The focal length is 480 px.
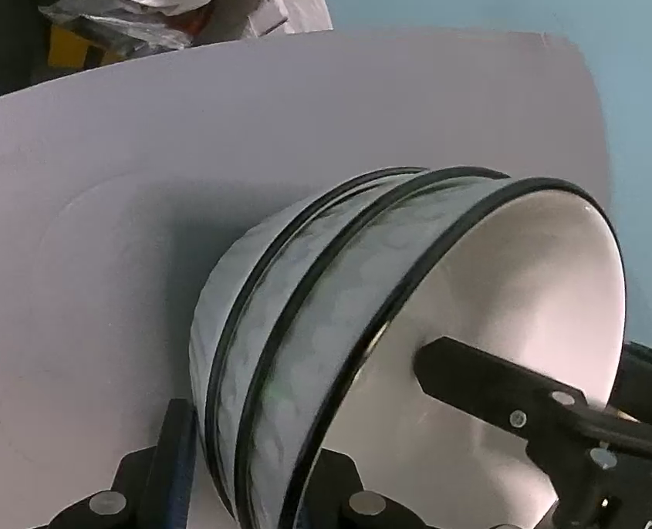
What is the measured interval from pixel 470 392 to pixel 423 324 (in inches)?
1.02

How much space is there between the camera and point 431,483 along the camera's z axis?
14.0 cm

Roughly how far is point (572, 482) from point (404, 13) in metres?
0.38

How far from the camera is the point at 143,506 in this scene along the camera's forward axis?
0.07 m

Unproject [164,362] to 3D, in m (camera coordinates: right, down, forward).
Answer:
(-0.050, 0.031, 0.140)

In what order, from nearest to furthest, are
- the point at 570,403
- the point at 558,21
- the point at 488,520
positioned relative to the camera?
the point at 570,403
the point at 488,520
the point at 558,21

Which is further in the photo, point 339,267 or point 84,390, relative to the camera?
point 84,390

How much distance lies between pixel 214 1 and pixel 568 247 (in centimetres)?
54.8

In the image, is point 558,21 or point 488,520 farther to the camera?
point 558,21

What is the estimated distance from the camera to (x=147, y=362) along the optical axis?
0.450 feet

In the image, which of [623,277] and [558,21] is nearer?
[623,277]

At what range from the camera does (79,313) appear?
4.89 inches

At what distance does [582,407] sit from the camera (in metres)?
0.10

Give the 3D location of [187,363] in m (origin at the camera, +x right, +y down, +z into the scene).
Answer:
(-0.044, 0.032, 0.144)

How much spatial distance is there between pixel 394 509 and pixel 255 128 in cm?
11.6

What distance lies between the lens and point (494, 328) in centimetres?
14.0

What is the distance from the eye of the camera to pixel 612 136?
0.833ft

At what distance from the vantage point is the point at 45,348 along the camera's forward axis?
4.72 inches

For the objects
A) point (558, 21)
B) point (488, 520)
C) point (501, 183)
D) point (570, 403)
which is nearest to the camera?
point (501, 183)

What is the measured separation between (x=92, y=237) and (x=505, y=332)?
12.6 centimetres

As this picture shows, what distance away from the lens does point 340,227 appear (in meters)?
0.08

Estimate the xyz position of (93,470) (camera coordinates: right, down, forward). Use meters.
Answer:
(-0.074, 0.069, 0.132)

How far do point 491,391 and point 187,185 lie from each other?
0.341ft
